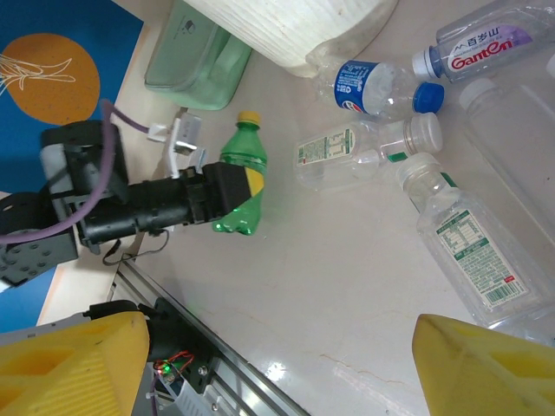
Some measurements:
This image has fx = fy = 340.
If the gripper's lateral error is its position minus the Ganten bottle seen at (486, 39)'s, with rightward positive in the camera view, is that error negative or positive? Answer: negative
Which horizontal direction in the camera image points from the Ganten bottle seen at (486, 39) toward the blue-labelled Pepsi bottle seen at (373, 87): left or right? Answer: left
Measuring the gap starting at the gripper and ending at the blue-labelled Pepsi bottle seen at (373, 87), which direction would the ruler point, from the camera's view, right or left? Answer: right
